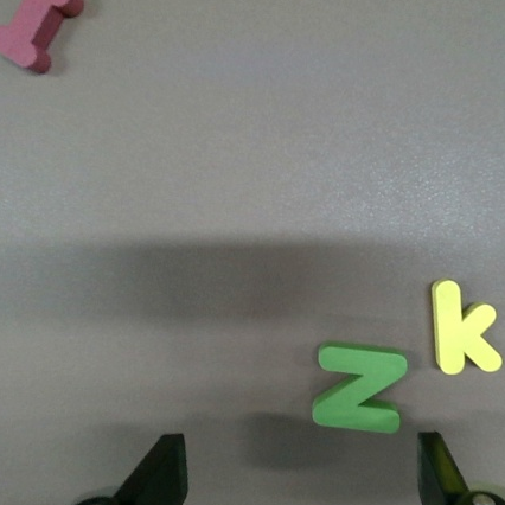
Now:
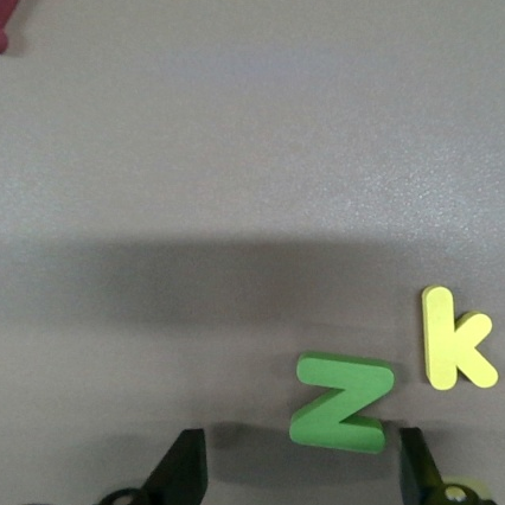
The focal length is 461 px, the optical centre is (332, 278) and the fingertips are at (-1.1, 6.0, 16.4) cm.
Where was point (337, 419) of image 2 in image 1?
[355, 402]
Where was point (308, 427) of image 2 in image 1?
[329, 410]
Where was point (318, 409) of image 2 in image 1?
[338, 393]
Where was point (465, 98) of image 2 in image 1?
[469, 108]
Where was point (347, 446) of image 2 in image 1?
[365, 427]
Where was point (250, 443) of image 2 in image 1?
[275, 427]
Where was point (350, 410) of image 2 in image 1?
[367, 394]
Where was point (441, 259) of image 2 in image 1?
[449, 255]
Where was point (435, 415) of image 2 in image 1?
[445, 398]
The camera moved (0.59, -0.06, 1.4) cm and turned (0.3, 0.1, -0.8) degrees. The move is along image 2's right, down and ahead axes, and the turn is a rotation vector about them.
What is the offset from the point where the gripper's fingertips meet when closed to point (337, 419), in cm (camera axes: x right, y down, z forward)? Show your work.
Same point in image 1: (355, 402)
Lens distortion: small, but the shift is too small to rely on once the turn is undone
Estimated depth ≈ 14.7 cm
Right of the camera = (x - centre x) · depth / focal length = (337 - 332) · 14.7 / 461 = 0.2 cm
Down from the camera = (y - centre y) · depth / focal length = (419 - 278) · 14.7 / 461 = 4.5 cm
From the fingertips = (right, down, depth) - fingertips = (0.2, 4.5, 14.7) - (-1.1, 6.0, 16.4) = (1.3, -1.5, -1.7) cm
If I closed now, would that point be between the fingertips? maybe
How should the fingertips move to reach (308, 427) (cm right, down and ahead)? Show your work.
Same point in image 1: (329, 410)
Lens distortion: small
Without the rotation = (329, 410) rotated by (-0.3, -0.1, 0.8) degrees = (326, 413)
Disparity in x = 326 - 308 = 18 px
Pixels from centre = 326 - 332 = -6 px
Depth = (focal length · move right - pixels from centre · move ahead) / disparity = (461 · 0.59 - (-6) · 1.4) / 18 = (271.99 - (-8.4)) / 18 = 280.39 / 18 = 15.6 cm
Right of the camera = (x - centre x) · depth / focal length = (308 - 332) · 15.6 / 461 = -0.8 cm
Down from the camera = (y - centre y) · depth / focal length = (427 - 278) · 15.6 / 461 = 5.0 cm
From the fingertips = (right, down, depth) - fingertips = (-0.8, 5.0, 15.6) - (-1.1, 6.0, 16.4) = (0.3, -1.0, -0.8) cm
If I closed now, would that point be between the fingertips? yes
